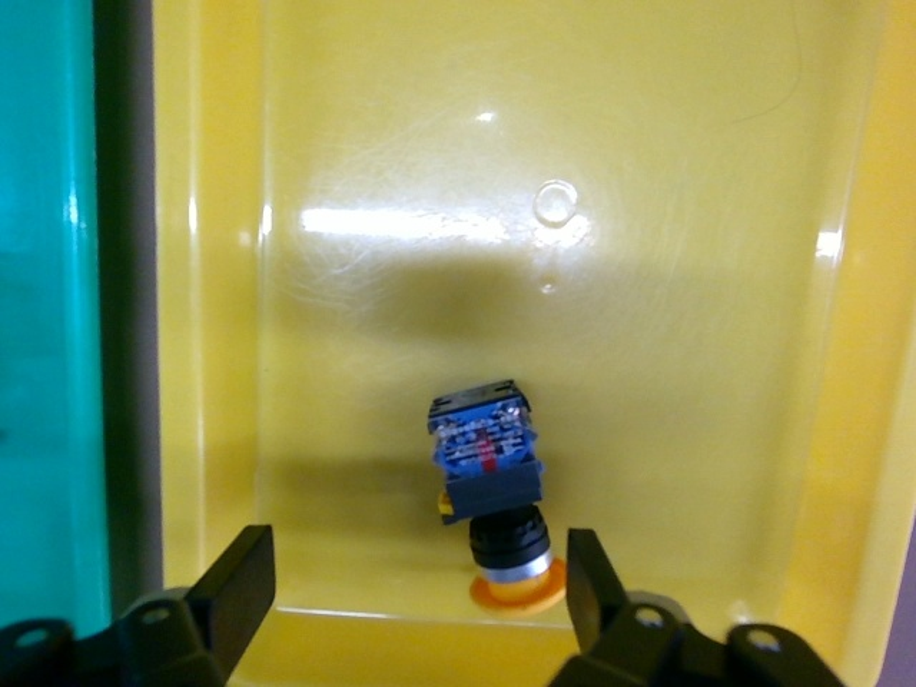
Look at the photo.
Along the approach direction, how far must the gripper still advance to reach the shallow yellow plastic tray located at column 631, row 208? 5.3 cm.
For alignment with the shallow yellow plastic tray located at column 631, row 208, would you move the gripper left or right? Right.
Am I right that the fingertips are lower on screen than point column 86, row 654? No.
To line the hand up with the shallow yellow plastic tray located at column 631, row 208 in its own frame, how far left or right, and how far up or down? Right by 7.4 cm; up by 10.5 cm.
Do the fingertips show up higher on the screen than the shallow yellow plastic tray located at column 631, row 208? No.
